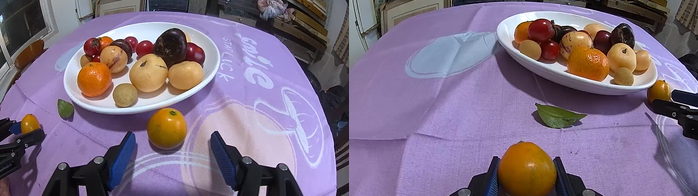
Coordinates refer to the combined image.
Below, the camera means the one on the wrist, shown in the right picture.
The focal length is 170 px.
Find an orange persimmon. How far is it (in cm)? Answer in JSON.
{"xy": [527, 172], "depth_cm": 9.3}
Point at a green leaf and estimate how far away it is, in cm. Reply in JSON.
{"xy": [557, 117], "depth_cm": 16.0}
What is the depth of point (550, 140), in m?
0.149
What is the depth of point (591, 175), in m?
0.129
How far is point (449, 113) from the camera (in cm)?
16.0
